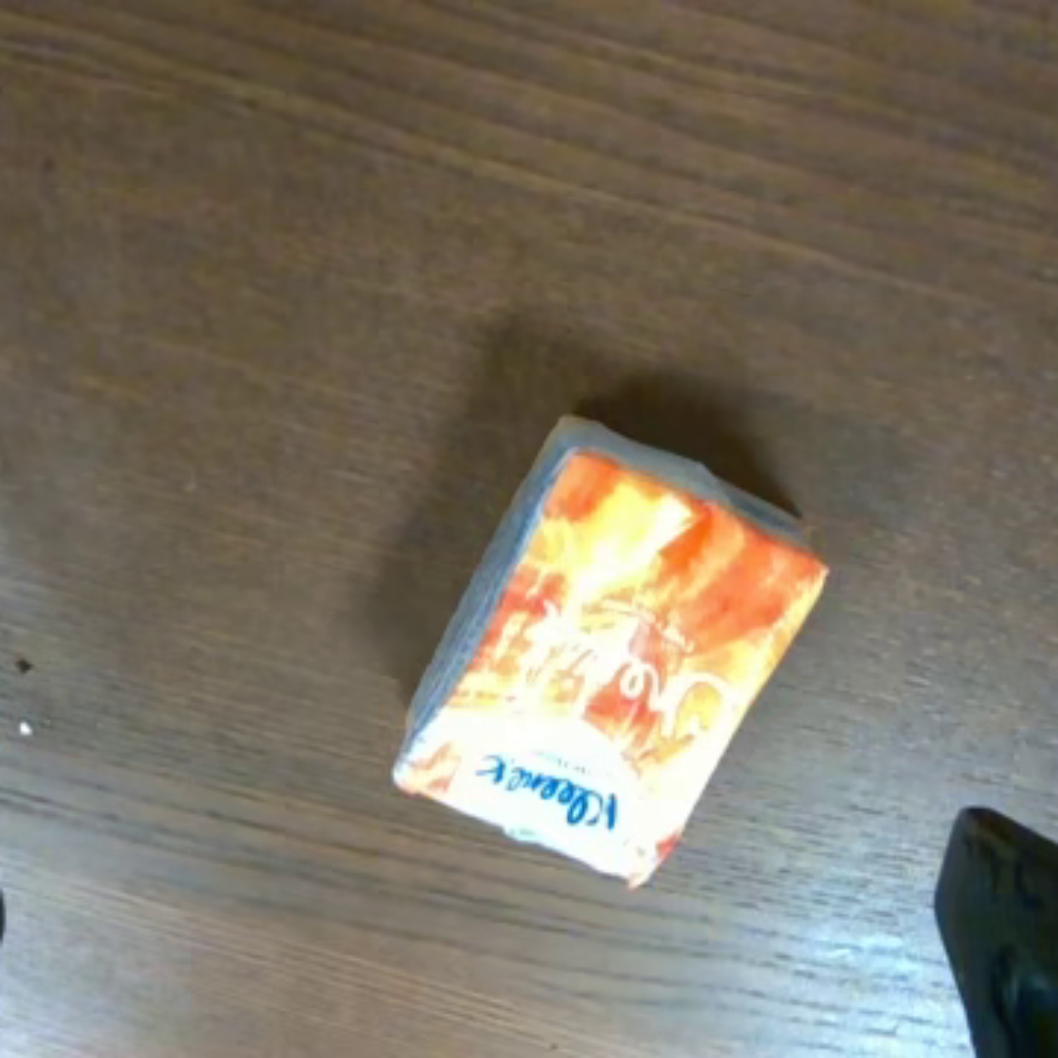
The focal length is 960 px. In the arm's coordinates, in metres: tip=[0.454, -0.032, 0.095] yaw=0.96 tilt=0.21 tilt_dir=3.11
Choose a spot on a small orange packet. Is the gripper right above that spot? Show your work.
Small orange packet: at (645, 586)
Going straight down, the gripper lands at: (522, 606)
Offset right in the image: about 0.022 m
Offset up in the image: about 0.004 m
Image right, in the arm's axes = (cos(yaw), sin(yaw)) = (cos(0.96), sin(0.96)) = (0.574, 0.819)
Image up, in the arm's axes = (-sin(yaw), cos(yaw)) = (-0.819, 0.574)
Move = offset right * image right + offset up * image up = 0.022 * (0.574, 0.819) + 0.004 * (-0.819, 0.574) = (0.009, 0.020) m
Target = tip + move = (0.454, -0.032) + (0.009, 0.020) = (0.463, -0.012) m
Length of the move = sqrt(0.009^2 + 0.020^2) = 0.022 m
Lined up (within 0.02 m)? 0.022 >= 0.02, so no
